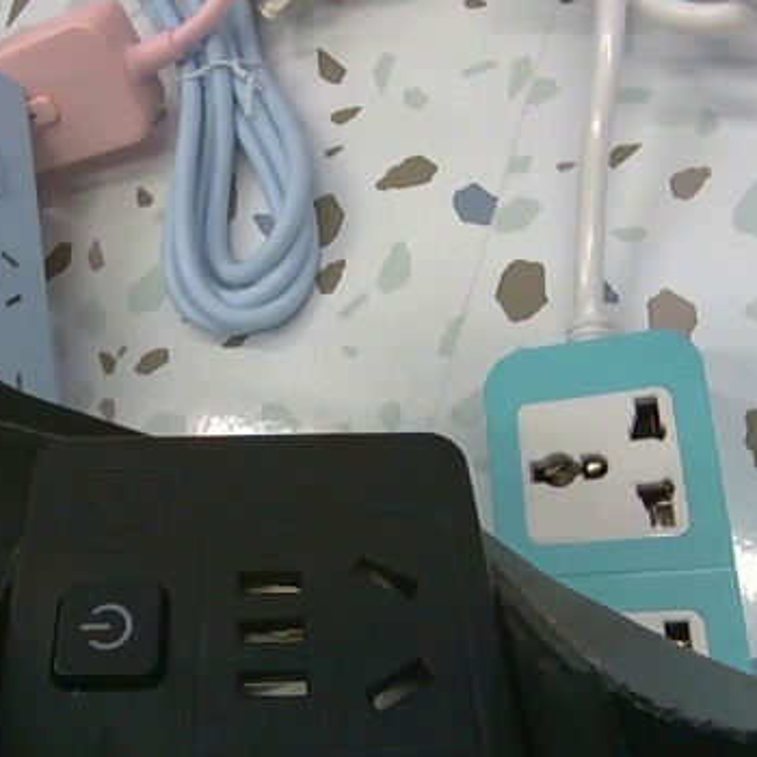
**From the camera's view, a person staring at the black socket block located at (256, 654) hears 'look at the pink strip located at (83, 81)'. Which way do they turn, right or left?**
Left.

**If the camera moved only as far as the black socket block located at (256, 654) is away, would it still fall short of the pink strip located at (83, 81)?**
Yes.

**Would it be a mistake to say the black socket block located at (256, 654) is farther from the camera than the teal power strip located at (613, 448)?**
Yes.

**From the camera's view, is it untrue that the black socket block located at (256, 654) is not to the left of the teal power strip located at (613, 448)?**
Yes.

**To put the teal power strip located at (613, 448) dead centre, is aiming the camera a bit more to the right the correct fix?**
Yes.

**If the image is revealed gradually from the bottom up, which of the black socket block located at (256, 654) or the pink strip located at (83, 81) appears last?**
The pink strip.

